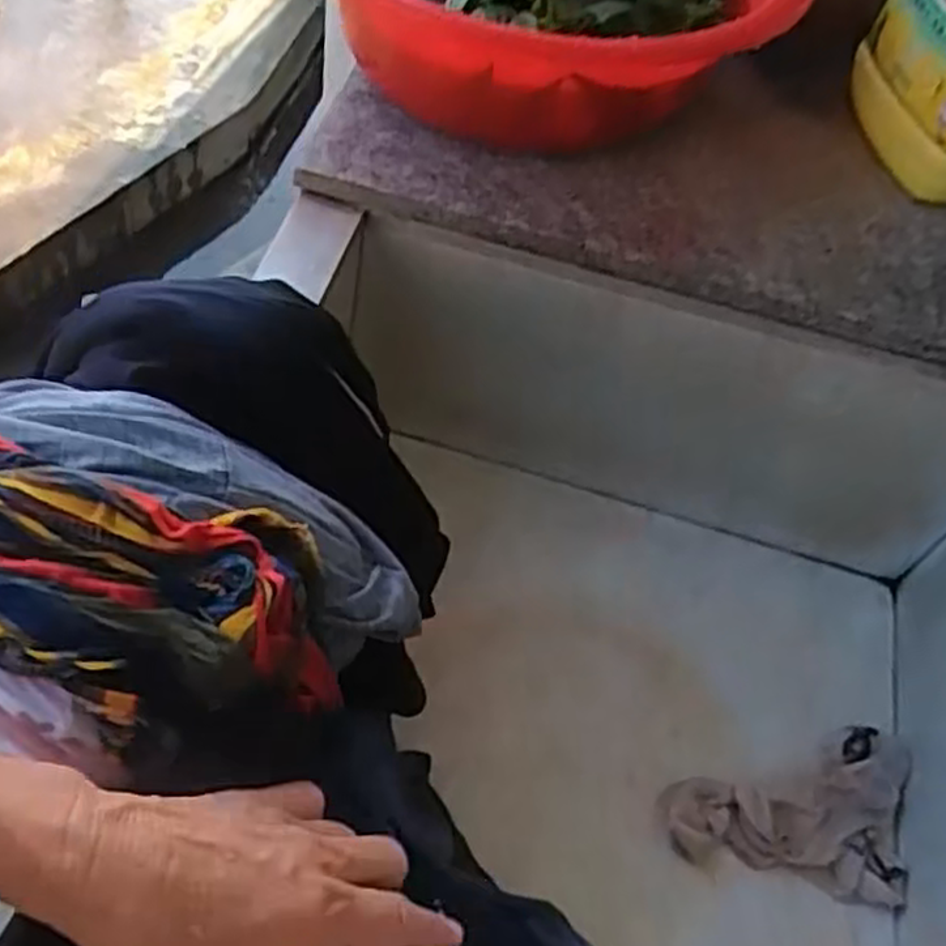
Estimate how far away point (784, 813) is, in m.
0.629
